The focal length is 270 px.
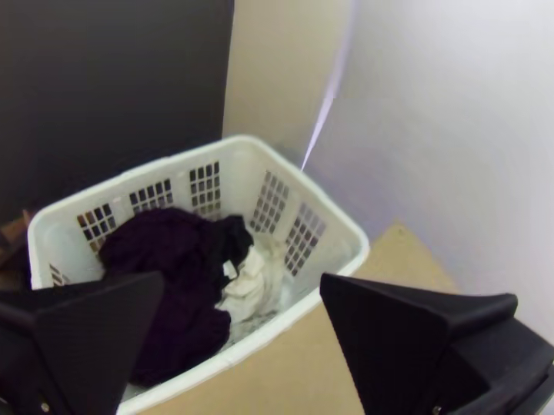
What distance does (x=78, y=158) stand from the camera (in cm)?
84.4

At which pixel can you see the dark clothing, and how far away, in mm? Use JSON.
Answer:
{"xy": [174, 261], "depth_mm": 519}

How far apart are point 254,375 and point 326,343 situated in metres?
0.12

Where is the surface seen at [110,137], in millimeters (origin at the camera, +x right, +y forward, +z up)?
(-664, 895, 294)

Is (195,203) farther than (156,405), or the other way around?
(195,203)

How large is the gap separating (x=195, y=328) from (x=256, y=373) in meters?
0.19

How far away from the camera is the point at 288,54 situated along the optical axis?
791mm

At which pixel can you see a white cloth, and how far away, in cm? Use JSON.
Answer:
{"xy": [252, 284], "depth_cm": 56.2}

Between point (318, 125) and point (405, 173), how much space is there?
31.8 cm

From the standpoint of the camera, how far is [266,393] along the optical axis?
0.935 ft

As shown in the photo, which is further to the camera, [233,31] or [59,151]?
[233,31]

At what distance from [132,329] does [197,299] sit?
17.91 inches

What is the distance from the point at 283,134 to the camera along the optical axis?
3.140ft

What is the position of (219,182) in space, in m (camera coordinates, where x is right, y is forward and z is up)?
(-0.145, 0.661, 0.064)

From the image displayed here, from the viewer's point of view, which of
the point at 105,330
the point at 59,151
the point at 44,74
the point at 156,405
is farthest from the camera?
the point at 59,151

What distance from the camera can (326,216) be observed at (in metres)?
0.53

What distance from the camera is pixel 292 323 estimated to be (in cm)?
36.0

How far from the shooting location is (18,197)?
2.307ft

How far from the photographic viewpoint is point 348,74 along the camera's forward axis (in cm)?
66.0
